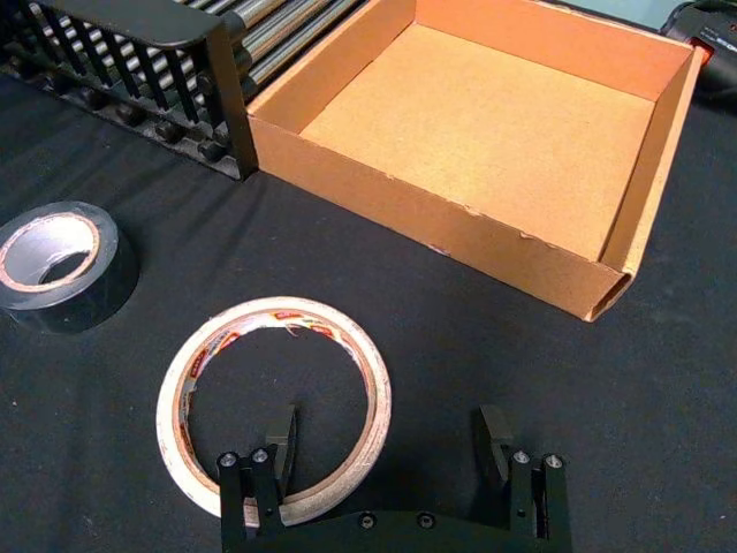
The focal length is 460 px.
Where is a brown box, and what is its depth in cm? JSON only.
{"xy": [504, 131], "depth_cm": 28.6}
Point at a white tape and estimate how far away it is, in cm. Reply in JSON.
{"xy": [288, 313], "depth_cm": 20.7}
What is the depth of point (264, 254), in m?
0.23
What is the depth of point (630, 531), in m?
0.17
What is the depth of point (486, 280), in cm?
22.5
